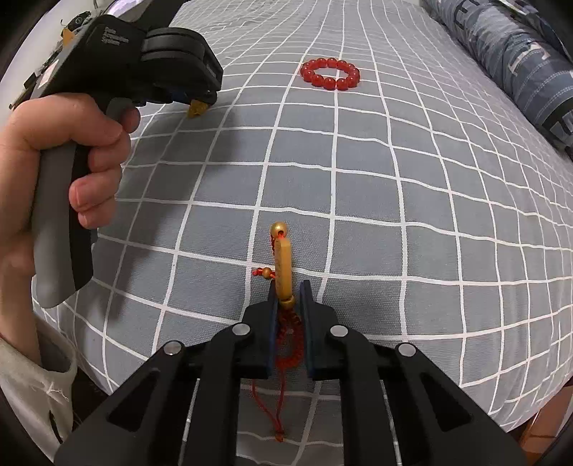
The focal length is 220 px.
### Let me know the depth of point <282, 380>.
3.9in

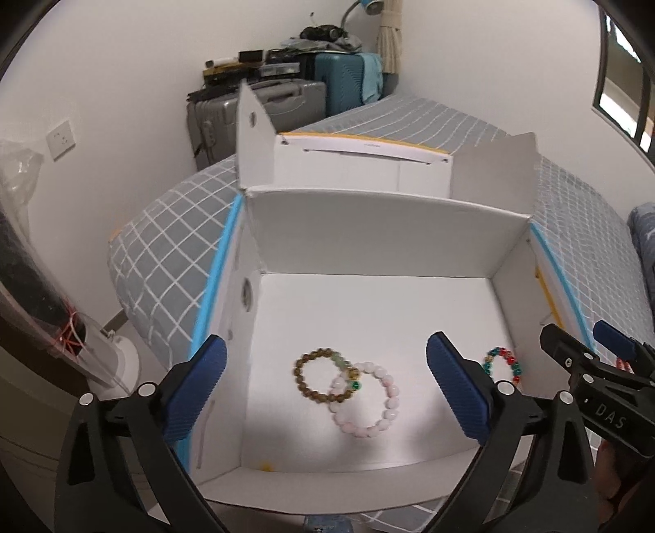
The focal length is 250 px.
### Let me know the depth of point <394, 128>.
29.0in

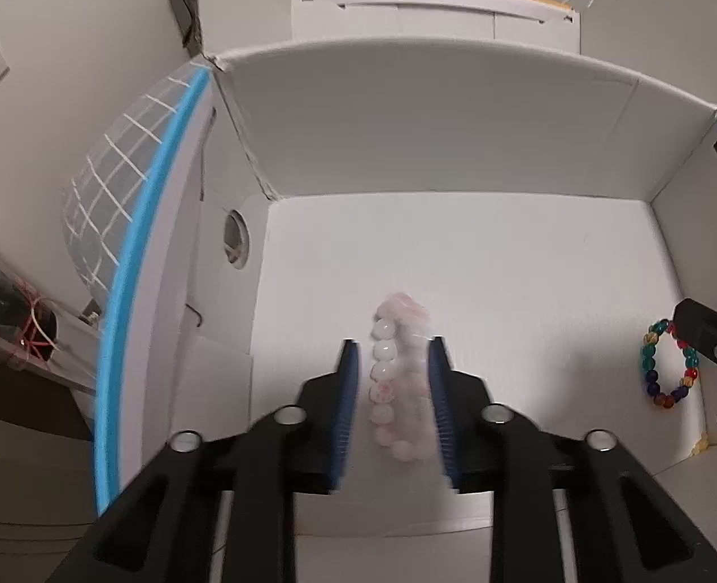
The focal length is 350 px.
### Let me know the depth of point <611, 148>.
6.9in

